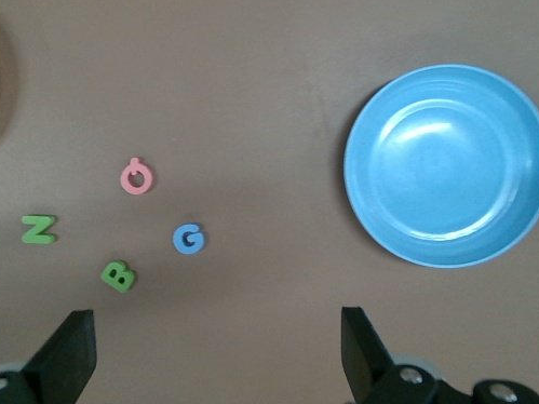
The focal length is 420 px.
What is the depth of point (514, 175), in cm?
41.3
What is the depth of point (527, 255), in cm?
42.4
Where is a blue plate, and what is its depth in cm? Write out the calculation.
Position in the image: (450, 161)
Opposite edges: (449, 65), (449, 267)
Size in pixels = 267 - 65 = 202 px
True size ≈ 19.7 cm
Depth = focal length * true size / size in pixels = 420 * 19.7 / 202 = 41.0 cm
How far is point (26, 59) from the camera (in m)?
0.45
